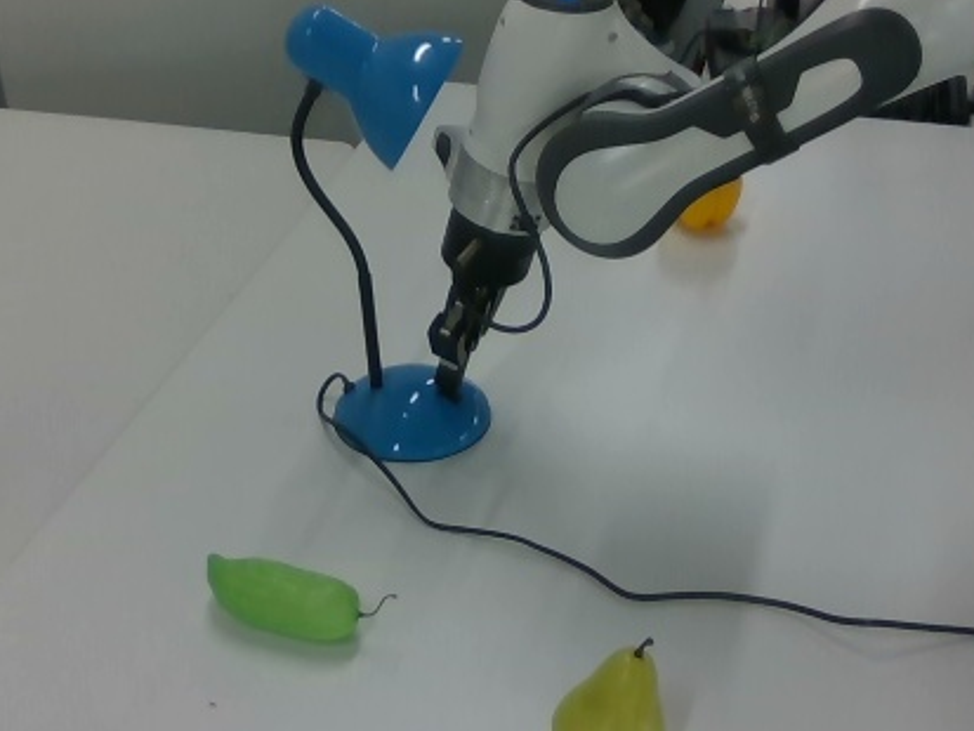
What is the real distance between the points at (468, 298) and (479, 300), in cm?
1.9
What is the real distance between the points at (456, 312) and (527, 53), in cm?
22.3
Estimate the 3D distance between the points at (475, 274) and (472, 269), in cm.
0.4
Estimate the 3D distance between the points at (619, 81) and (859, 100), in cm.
18.8
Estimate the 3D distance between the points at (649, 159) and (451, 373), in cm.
33.2
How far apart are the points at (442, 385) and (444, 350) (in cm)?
7.1
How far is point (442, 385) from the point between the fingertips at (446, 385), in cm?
1.5
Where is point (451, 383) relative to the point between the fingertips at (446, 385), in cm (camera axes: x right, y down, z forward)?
0.3, -0.1, -2.0
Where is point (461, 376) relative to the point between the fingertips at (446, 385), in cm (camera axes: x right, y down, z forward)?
1.2, -0.7, -1.8
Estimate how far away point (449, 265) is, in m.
1.14
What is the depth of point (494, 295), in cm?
118.6
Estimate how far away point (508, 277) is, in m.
1.13
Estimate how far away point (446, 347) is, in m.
1.16
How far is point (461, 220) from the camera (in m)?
1.12
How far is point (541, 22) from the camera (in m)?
1.00
